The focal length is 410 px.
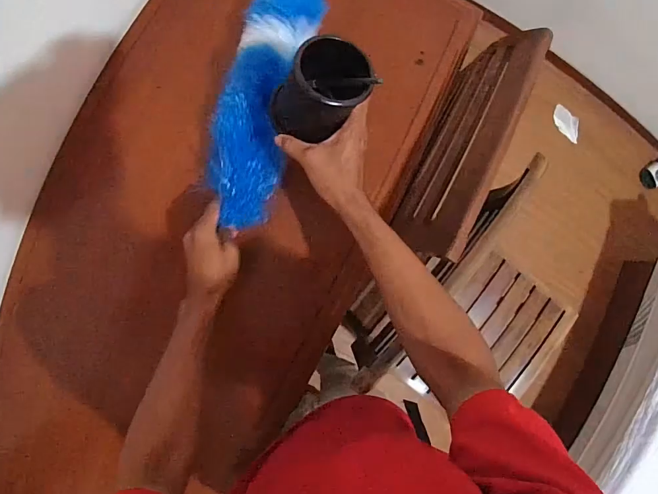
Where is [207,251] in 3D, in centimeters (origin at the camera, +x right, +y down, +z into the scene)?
(-15.3, 0.6, 49.9)

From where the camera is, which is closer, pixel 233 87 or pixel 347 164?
pixel 347 164

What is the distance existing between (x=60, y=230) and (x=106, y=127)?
0.215 meters

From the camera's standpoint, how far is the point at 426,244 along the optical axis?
550mm

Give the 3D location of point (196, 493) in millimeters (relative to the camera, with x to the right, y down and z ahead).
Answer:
(-230, 445, 607)

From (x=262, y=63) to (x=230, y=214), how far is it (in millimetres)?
220

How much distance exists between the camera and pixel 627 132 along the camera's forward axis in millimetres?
1432

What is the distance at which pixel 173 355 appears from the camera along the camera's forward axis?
440 mm

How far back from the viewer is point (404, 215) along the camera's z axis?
615 millimetres

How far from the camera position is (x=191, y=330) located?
462 mm

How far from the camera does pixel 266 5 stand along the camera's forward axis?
0.523 meters

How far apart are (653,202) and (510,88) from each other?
1.461 m

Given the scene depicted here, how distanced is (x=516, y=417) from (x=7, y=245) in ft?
2.758

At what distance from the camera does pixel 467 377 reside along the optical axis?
40.5cm

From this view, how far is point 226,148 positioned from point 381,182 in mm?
250

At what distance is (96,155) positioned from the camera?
2.075ft

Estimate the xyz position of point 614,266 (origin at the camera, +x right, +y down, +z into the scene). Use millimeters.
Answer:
(1194, 86, 1396)

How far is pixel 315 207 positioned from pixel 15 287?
24.16 inches

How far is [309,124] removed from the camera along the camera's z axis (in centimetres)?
44.3
